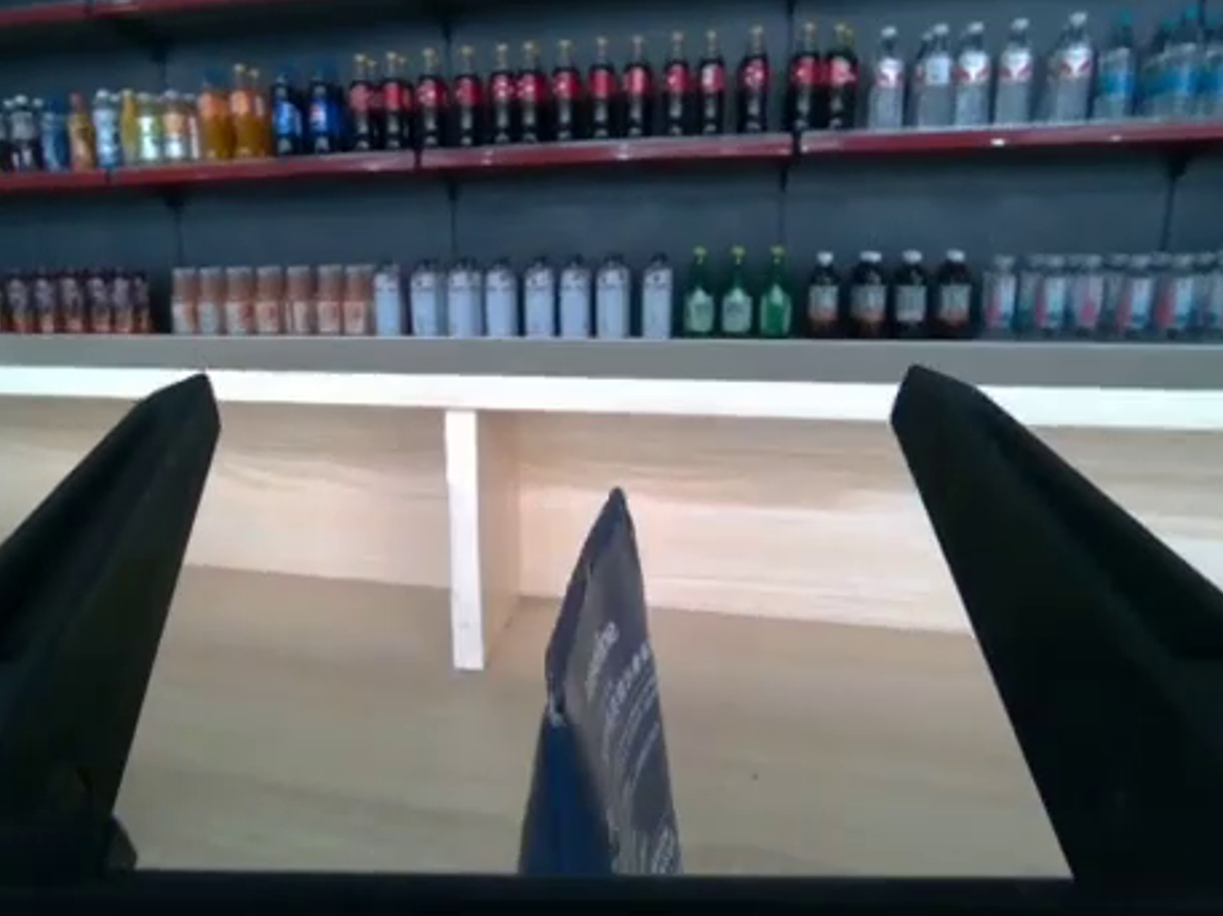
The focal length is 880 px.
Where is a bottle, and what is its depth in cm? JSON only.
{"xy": [973, 65], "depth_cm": 157.9}
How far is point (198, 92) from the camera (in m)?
2.030
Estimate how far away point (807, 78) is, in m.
1.680
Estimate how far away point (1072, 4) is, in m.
1.571
